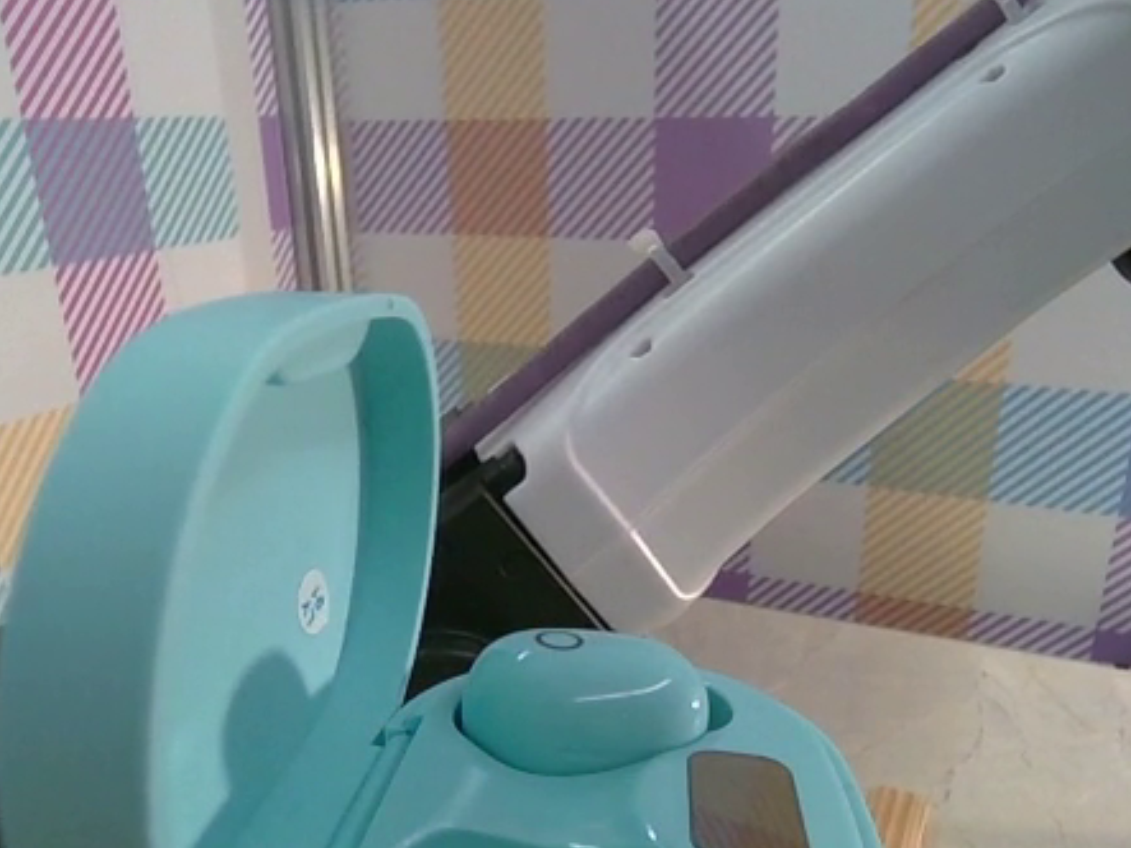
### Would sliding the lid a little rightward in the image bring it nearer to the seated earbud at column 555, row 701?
Yes

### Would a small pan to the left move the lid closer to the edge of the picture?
No

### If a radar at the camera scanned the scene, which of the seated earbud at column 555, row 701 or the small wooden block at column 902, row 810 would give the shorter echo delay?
The seated earbud

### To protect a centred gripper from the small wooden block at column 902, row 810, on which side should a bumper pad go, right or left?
Right

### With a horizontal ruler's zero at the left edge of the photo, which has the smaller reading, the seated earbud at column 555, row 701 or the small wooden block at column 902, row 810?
The seated earbud

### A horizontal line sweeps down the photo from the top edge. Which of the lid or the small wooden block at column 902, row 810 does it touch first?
The lid

